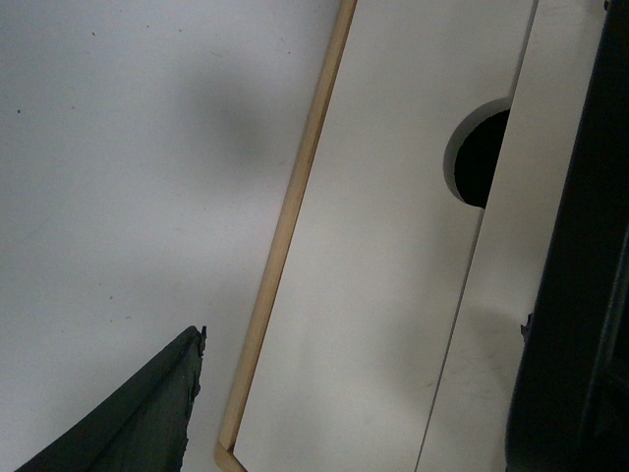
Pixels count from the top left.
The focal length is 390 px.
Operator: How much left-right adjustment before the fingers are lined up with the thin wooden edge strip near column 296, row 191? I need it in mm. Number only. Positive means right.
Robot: -19
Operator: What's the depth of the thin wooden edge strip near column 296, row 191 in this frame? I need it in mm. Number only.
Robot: 228
